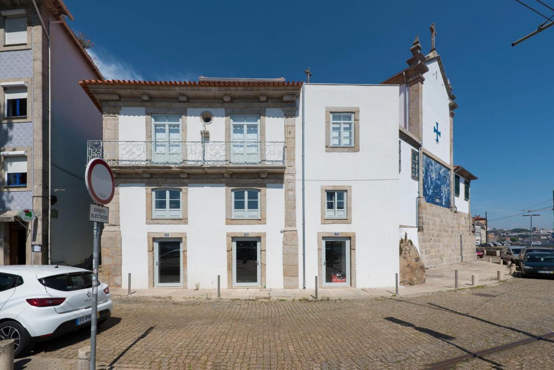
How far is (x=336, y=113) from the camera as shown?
11.9 metres

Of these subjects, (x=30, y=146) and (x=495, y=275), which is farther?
(x=495, y=275)

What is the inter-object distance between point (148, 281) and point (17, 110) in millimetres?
9125

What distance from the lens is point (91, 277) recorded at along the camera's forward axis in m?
6.11

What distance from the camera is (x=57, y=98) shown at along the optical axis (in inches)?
505

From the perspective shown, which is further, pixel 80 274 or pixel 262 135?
pixel 262 135

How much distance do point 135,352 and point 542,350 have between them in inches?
307

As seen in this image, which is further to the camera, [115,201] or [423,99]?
[423,99]

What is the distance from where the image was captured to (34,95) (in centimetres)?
1157

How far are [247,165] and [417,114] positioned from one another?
13.0 metres

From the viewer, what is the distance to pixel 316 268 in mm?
11367

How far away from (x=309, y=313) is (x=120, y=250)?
7.94m

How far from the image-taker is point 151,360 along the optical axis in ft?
15.8

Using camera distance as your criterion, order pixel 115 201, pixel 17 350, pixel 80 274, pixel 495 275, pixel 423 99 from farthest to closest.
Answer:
pixel 423 99 → pixel 495 275 → pixel 115 201 → pixel 80 274 → pixel 17 350

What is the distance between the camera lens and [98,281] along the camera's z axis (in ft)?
13.1

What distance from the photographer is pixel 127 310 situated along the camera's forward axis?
26.1 ft

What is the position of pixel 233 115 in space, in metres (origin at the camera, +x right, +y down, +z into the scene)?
(-1.83, -2.93, 11.75)

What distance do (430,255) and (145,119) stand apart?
60.6 feet

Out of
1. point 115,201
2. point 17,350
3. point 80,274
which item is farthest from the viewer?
point 115,201

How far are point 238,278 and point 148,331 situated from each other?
528cm

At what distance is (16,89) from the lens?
38.6 ft

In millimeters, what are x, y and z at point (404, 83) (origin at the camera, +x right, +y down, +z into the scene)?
(8699, -6903, 18828)

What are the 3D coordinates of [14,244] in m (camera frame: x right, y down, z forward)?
(-11.28, 2.54, 11.89)
